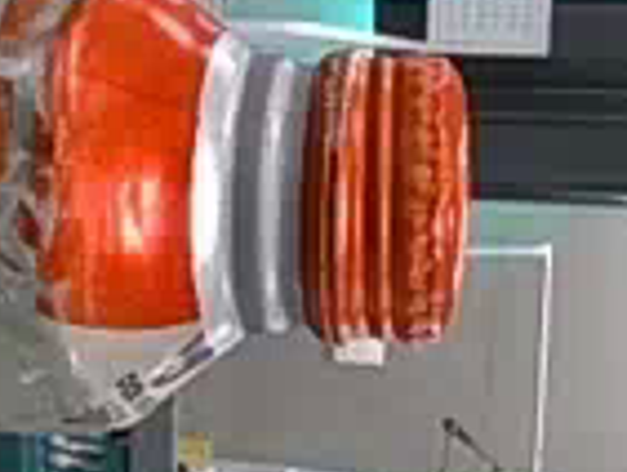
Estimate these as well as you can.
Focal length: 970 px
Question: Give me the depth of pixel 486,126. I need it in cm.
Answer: 157.5 centimetres

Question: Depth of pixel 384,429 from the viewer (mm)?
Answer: 2431 millimetres

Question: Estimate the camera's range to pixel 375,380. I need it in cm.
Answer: 241.5 centimetres

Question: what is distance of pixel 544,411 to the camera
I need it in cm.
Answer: 240.6 centimetres

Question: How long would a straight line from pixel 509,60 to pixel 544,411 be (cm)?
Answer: 114.4 centimetres

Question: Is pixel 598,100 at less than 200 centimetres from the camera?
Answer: yes

